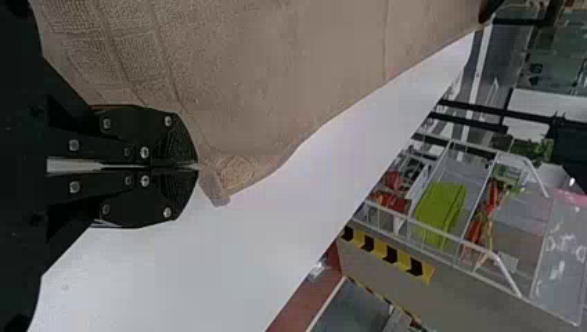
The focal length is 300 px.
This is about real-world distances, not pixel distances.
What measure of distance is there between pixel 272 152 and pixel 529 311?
7.212 feet

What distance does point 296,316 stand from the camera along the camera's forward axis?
2.549 metres

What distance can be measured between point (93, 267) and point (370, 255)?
238.2 cm

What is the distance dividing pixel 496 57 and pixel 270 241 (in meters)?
7.475

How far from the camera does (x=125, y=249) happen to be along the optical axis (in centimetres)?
24.9

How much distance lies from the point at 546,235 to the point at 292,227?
1.849 m

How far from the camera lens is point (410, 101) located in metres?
0.646

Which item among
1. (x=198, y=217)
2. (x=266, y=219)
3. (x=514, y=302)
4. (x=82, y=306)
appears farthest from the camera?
(x=514, y=302)

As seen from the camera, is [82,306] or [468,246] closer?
[82,306]

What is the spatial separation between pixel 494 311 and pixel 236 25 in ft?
7.560

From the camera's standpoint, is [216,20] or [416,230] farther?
[416,230]

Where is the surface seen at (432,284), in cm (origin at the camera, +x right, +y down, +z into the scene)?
(95.2, 84.7, 211.3)

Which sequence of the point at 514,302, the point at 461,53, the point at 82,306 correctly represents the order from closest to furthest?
the point at 82,306 → the point at 461,53 → the point at 514,302

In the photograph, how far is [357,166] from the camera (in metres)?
0.532

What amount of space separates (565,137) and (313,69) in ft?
7.151

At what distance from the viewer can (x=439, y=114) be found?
8.290 feet

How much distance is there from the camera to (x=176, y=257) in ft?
0.954

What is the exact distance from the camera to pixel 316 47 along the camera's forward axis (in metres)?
0.354

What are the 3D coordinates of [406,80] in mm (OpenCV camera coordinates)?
(217, -169, 602)

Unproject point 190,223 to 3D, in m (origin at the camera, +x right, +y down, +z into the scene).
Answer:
(-0.105, 0.057, 0.292)

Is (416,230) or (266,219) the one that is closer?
(266,219)

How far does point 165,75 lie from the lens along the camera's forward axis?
9.06 inches

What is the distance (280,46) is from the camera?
0.311 metres
